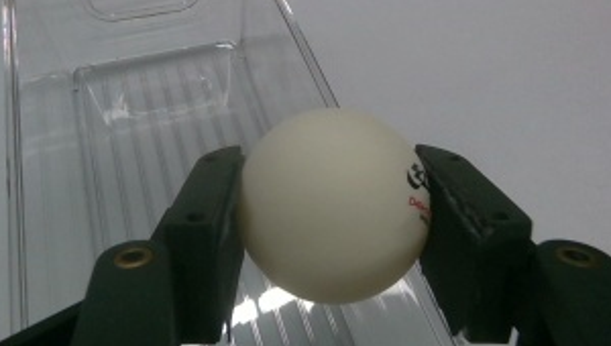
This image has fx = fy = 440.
distance from camera to pixel [137, 66]	236 mm.
pixel [412, 121] or pixel [455, 11] in front	Pixel [412, 121].
camera range to pixel [298, 338]	180 mm.
pixel [451, 241] depth value	70 mm.
sensor-to-pixel [377, 108] distance	241 mm.
depth to pixel [575, 178]	235 mm.
estimated 3D distance, pixel [455, 11] to pixel [137, 66]	202 mm.
distance pixel [298, 338] to pixel [451, 241]	126 mm.
